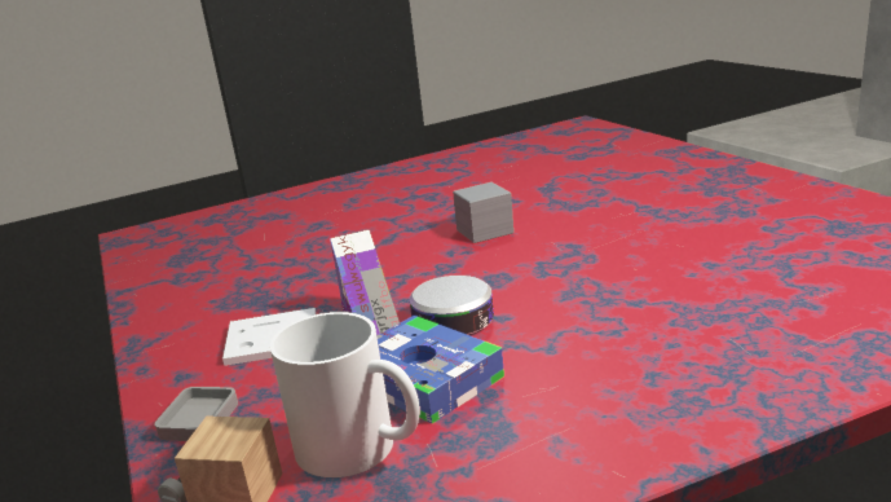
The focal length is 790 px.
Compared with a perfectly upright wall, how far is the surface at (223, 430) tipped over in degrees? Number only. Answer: 90
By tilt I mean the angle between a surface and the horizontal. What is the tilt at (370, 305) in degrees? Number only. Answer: 41
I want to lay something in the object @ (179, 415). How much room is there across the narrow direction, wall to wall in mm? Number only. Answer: 49
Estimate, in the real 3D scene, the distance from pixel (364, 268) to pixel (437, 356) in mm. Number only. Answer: 174
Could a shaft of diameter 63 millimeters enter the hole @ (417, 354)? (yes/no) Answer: no
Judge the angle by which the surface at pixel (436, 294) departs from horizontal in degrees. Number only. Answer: 0
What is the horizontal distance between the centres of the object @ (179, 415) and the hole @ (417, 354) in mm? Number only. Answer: 207
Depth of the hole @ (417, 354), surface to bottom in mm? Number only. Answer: 16
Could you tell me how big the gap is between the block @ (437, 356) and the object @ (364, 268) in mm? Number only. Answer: 18
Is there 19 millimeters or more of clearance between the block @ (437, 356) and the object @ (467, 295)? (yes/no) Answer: no
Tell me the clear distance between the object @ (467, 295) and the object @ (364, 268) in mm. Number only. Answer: 14
